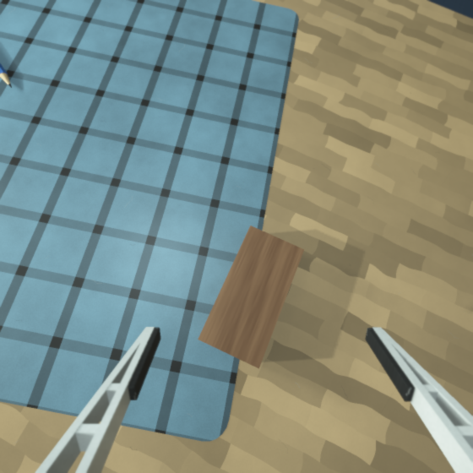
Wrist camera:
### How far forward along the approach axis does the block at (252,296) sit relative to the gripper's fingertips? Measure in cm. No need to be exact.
7 cm

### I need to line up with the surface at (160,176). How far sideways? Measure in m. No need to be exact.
left: 0.08 m

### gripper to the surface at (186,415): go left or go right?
left

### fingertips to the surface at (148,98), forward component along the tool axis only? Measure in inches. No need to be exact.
8 in

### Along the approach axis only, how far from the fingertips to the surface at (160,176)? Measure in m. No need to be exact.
0.15 m

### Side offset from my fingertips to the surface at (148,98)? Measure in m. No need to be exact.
left: 0.10 m

